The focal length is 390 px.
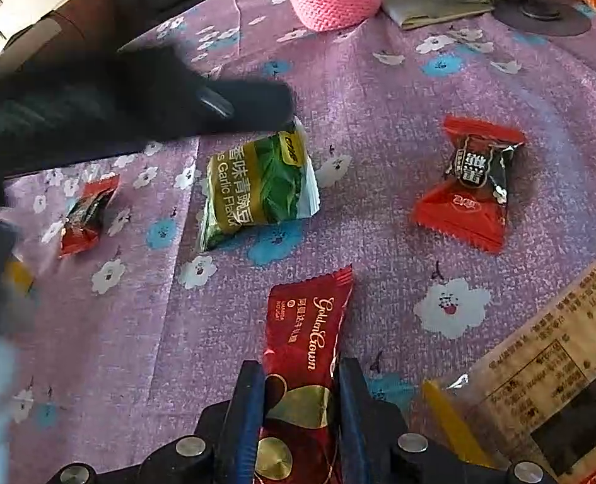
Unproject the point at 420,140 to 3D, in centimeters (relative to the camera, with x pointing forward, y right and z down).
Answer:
(17.5, 5.8, -4.9)

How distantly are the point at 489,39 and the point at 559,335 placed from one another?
0.216 meters

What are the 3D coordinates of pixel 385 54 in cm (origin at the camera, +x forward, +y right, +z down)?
(23.4, 5.8, -12.6)

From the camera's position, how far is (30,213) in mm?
292

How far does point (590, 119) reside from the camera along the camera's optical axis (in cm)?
14.4

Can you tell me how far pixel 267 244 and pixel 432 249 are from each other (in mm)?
71

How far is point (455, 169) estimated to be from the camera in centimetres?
14.7

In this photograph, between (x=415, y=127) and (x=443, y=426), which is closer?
(x=443, y=426)

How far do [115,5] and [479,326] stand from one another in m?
1.958

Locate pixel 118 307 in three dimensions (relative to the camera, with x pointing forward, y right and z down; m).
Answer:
(0.186, -0.094, 0.033)

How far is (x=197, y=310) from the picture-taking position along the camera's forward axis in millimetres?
166

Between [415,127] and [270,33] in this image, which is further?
[270,33]

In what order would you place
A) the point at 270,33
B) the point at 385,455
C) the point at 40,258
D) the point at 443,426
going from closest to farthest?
the point at 385,455
the point at 443,426
the point at 40,258
the point at 270,33

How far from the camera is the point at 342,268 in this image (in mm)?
151

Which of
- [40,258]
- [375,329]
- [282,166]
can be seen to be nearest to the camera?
[375,329]

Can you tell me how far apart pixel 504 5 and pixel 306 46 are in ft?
0.551

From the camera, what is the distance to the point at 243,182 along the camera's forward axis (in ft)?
0.556

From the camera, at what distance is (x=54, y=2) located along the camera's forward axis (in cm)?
148.5

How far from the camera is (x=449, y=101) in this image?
184 mm

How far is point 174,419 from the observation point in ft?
0.449

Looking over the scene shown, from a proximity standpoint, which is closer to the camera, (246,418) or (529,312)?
(246,418)

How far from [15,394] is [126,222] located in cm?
13.3

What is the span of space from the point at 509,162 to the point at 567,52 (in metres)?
0.123
